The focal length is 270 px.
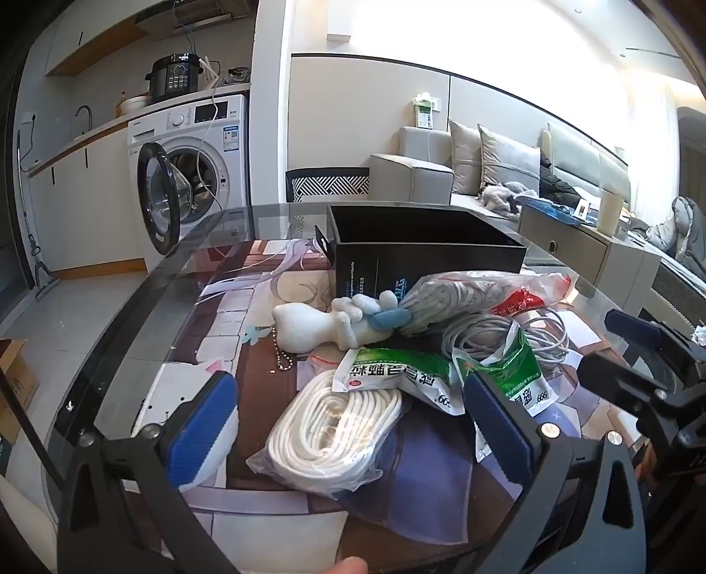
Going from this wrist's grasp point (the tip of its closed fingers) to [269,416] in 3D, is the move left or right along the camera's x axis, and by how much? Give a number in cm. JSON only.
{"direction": "left", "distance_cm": 4.9}

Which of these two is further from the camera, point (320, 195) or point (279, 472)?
point (320, 195)

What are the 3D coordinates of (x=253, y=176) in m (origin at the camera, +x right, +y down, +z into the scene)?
(-0.423, -0.509, 1.050)

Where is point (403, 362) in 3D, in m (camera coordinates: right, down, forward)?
(0.032, 0.042, 0.161)

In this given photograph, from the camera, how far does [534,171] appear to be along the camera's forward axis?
1.21 m

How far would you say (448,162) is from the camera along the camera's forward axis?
146.2cm

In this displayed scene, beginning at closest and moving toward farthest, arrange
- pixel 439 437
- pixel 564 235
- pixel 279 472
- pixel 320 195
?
pixel 279 472, pixel 439 437, pixel 564 235, pixel 320 195

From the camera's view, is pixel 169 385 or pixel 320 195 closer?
pixel 169 385

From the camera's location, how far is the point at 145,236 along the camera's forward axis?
1053 mm

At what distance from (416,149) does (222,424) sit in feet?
5.53

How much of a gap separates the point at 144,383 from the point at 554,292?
1.051ft

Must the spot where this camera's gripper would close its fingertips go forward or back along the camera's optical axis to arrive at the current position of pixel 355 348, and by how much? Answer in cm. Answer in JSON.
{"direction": "forward", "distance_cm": 6.1}

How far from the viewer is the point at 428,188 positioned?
954 mm

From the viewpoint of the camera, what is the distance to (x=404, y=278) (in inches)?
8.15

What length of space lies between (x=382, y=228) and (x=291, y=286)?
0.12 m

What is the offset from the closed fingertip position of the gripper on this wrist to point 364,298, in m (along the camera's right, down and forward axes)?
(0.010, -0.031, 0.058)

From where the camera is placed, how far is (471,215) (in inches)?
11.71

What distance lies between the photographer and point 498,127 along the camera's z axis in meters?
1.46

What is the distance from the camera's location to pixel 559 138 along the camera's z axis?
54.04 inches

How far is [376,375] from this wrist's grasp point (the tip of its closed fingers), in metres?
0.03

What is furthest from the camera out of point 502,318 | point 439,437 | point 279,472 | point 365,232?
point 365,232

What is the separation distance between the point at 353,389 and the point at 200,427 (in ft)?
0.29

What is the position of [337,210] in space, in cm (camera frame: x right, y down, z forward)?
(-1.5, -8.9, 28.5)

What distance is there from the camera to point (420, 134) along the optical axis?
1.39 metres

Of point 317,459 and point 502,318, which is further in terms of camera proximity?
point 502,318

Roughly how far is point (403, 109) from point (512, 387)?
176.0 centimetres

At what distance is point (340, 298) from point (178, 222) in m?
0.87
